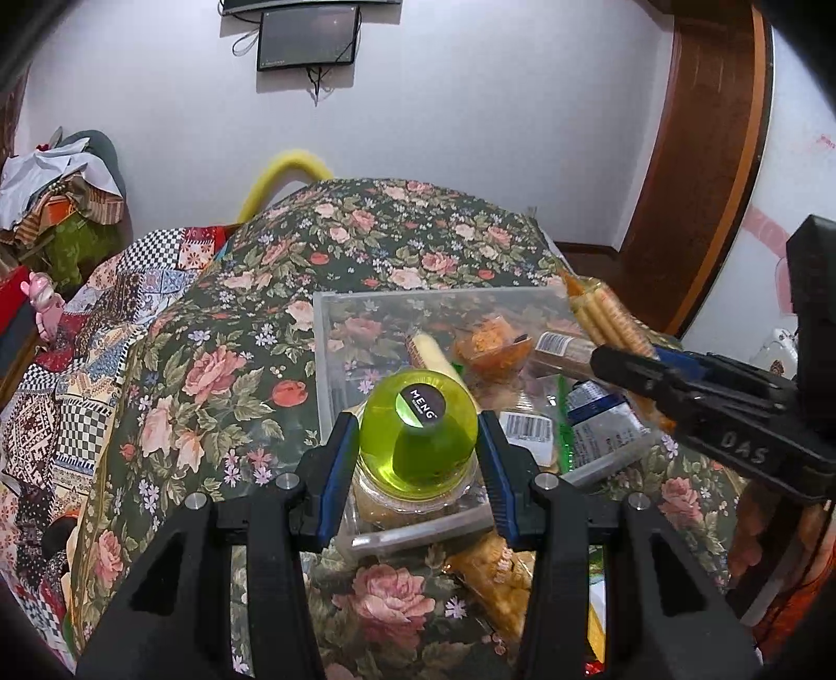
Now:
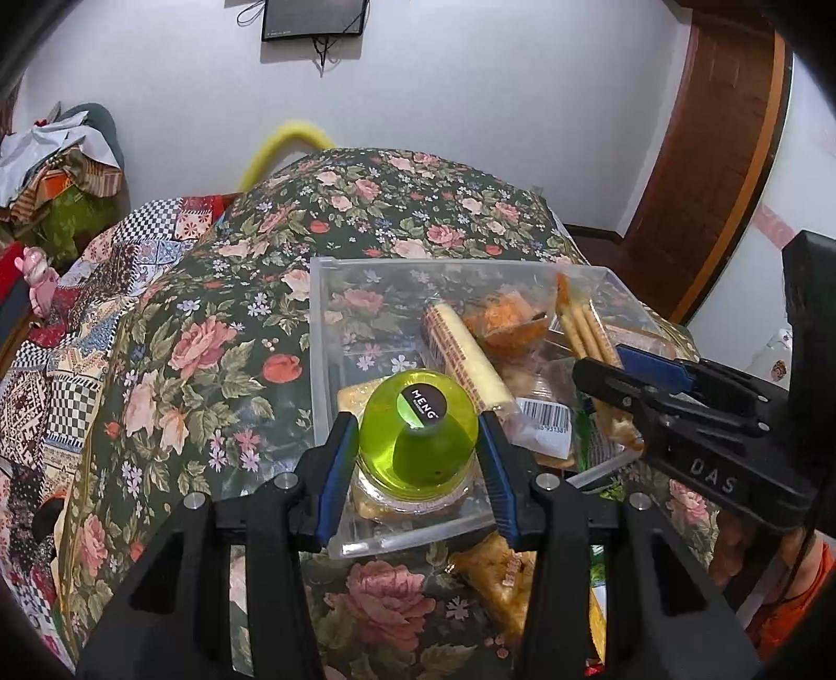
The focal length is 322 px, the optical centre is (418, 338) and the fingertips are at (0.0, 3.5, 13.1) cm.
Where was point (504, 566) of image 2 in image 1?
[495, 565]
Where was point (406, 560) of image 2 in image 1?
[407, 563]
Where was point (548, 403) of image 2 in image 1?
[531, 416]
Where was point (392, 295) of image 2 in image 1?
[389, 322]
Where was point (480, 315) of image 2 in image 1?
[468, 339]
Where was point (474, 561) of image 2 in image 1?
[468, 561]
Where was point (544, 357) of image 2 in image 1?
[531, 374]
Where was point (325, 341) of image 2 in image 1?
[328, 366]
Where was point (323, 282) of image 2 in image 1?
[325, 313]
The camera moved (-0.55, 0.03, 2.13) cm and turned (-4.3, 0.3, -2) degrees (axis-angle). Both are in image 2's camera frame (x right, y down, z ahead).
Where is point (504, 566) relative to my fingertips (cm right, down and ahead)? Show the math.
Match in image 1: (495, 565)
Lens distortion: noticeable, but triangulation still works here
Corrected for the turn = (495, 565) rotated by (4.3, -0.3, 2) degrees = (482, 533)
Shift in y = 533 - 566 = -33 px
Pixels from centre = 533 - 338 = 195 px
Depth = (focal length · move down - pixels from centre · move ahead) / shift = (322 · 0.03 - 195 · 2.13) / (-33) = (9.66 - 415.35) / (-33) = -405.69 / (-33) = 12.3 cm
Right of the camera ≈ 4.1 cm
Down from the camera ≈ 11.1 cm
Offset = (right, down, depth) - fingertips = (4.1, 11.1, 12.3) - (0.0, 3.5, 13.1) = (4.1, 7.6, -0.8) cm
Between the fingers? no
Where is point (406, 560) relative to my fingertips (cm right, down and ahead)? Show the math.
Match in image 1: (407, 563)
Lens distortion: too large to triangulate
Depth by eye ≈ 14.5 cm
Right of the camera ≈ -0.7 cm
Down from the camera ≈ 12.1 cm
Offset = (right, down, depth) - fingertips = (-0.7, 12.1, 14.5) - (0.0, 3.5, 13.1) = (-0.7, 8.6, 1.4) cm
Between the fingers? no
